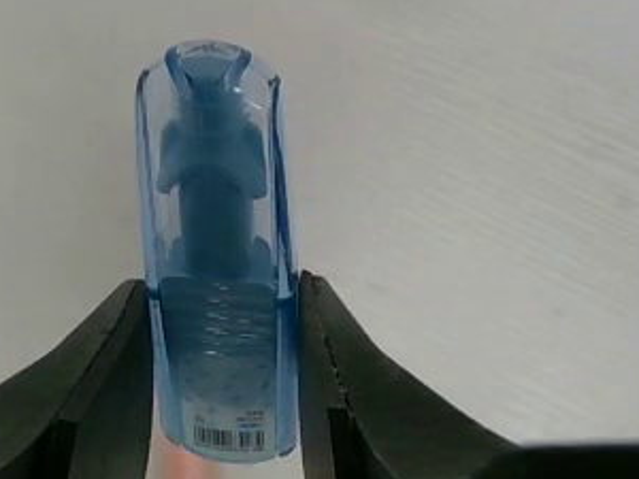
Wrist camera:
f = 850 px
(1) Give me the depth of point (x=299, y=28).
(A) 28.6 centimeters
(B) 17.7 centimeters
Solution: A
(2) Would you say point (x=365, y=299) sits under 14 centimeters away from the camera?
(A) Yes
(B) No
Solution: B
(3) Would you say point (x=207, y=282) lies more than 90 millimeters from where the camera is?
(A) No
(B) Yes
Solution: B
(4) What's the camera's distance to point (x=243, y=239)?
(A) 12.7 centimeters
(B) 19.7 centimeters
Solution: A
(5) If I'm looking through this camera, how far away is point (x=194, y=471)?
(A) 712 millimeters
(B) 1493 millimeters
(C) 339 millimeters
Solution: C
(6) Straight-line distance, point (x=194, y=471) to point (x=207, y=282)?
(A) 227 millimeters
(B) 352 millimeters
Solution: A
